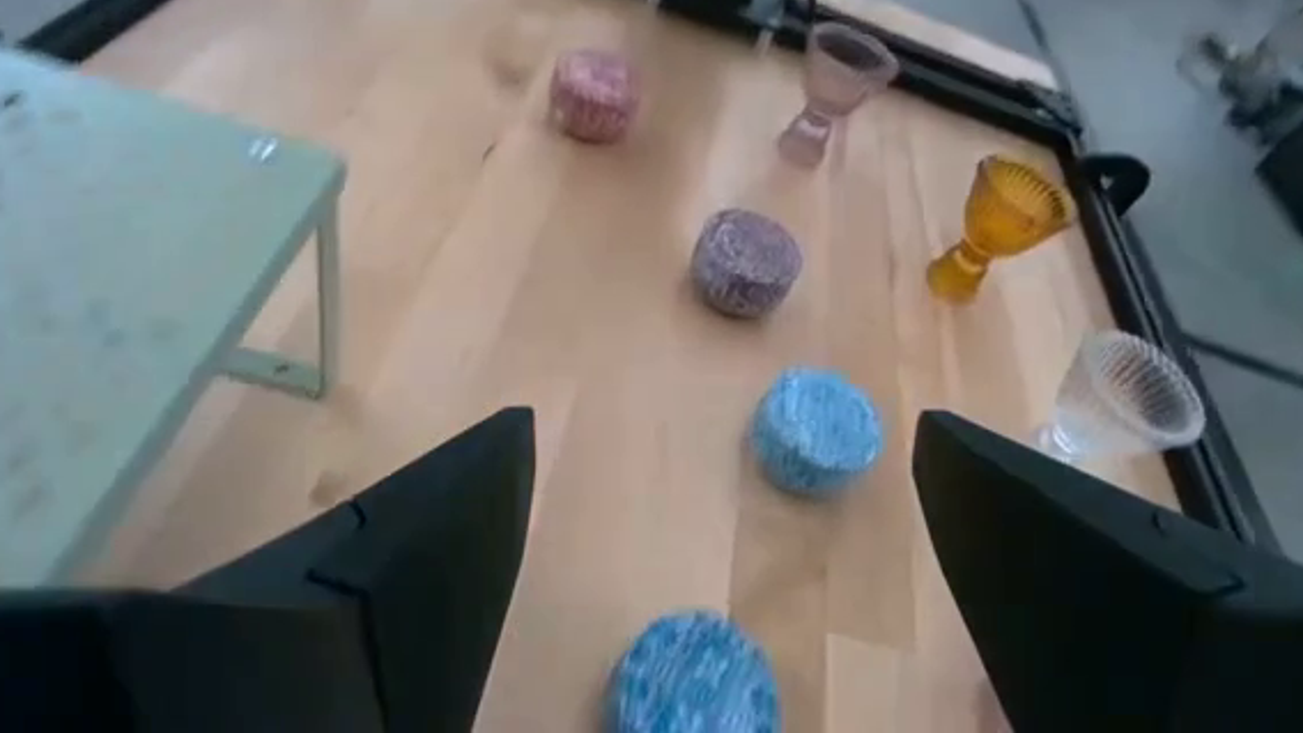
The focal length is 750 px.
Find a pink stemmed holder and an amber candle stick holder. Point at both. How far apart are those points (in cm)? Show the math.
Pink stemmed holder: at (846, 58), depth ~ 54.4 cm
Amber candle stick holder: at (1021, 205), depth ~ 46.3 cm
Offset across the image ~ 14.9 cm
Depth offset = 54.4 - 46.3 = 8.1 cm
Total distance = sqrt(offset across the image**2 + depth offset**2) = sqrt(14.9**2 + 8.1**2) = 17.0 cm
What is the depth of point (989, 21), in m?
3.248
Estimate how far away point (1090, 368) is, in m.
0.390
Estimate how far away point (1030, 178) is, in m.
0.488
